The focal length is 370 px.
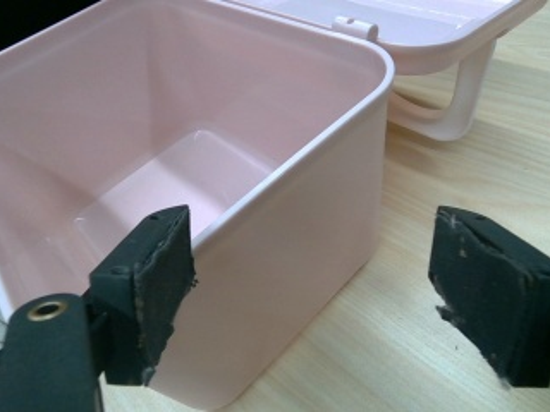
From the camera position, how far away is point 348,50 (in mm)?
165

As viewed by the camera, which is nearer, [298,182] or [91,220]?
[298,182]

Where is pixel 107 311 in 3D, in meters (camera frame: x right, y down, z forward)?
(-0.029, 0.018, 0.064)

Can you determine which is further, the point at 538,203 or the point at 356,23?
the point at 538,203

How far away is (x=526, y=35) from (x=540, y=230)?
22.7 cm

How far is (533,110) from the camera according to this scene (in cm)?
28.3

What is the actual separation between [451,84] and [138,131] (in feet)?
0.88

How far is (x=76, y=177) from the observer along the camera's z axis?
0.29m

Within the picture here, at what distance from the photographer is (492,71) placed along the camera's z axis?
0.32m

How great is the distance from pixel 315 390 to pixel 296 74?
167 millimetres

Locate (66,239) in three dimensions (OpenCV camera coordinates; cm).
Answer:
(-16.1, 2.6, 28.8)

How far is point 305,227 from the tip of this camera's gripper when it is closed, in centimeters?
2.8

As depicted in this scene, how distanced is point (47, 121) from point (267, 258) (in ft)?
0.71

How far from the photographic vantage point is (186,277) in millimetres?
87

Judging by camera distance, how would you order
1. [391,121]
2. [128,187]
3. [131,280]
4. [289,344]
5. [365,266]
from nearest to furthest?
[131,280]
[289,344]
[365,266]
[391,121]
[128,187]

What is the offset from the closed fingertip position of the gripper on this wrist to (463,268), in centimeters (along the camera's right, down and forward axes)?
(3.4, 0.8, -2.7)

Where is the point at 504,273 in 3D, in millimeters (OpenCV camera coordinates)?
(44, 13, 72)

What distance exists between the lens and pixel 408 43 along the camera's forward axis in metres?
0.17

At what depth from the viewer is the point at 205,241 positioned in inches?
3.58

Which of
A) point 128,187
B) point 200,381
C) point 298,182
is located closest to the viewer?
point 298,182

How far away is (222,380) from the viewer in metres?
0.17

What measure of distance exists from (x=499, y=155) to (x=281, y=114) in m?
0.16

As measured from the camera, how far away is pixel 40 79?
24.3cm

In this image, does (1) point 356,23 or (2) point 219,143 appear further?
(2) point 219,143

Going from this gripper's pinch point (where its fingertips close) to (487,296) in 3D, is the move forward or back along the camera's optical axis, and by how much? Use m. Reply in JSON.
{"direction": "back", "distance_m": 0.035}

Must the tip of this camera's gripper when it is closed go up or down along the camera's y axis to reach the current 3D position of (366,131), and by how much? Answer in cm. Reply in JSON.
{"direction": "up", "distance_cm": 3.4}

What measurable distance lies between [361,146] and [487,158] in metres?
0.17
